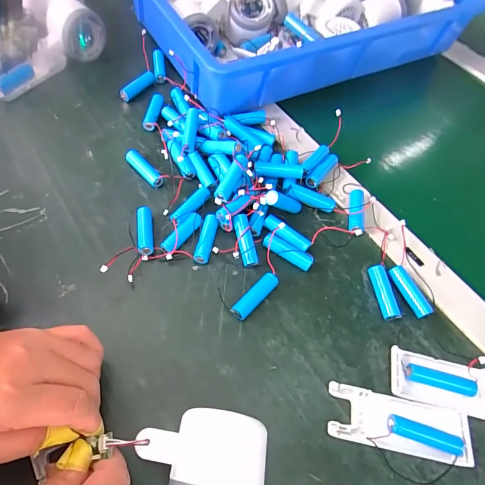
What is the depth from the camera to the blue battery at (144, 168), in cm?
38.0
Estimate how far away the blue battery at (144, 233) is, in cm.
34.2
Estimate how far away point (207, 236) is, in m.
0.335
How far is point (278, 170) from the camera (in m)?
0.366
